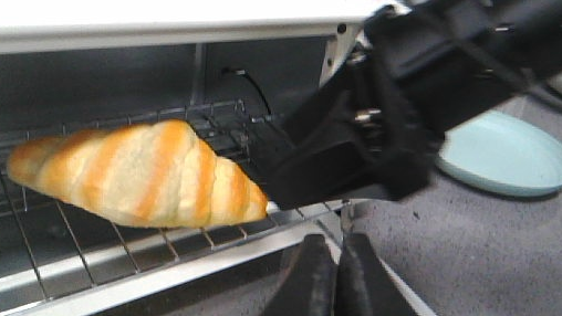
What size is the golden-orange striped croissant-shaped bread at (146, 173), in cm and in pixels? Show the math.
Physical size ≈ 13.8 cm
Opposite edges: (12, 179), (241, 170)
Size in pixels = √((241 - 12)² + (179 - 170)²) = 229 px
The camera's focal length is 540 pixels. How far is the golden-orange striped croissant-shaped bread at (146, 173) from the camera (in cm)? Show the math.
Depth = focal length · physical size / size in pixels = 540 · 13.8 / 229 = 32.5 cm
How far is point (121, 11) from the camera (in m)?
0.289
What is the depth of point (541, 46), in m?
0.240
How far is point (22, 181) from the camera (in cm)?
33.6
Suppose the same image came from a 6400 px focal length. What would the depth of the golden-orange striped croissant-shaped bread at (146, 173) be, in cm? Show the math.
Depth = focal length · physical size / size in pixels = 6400 · 13.8 / 229 = 385.7 cm
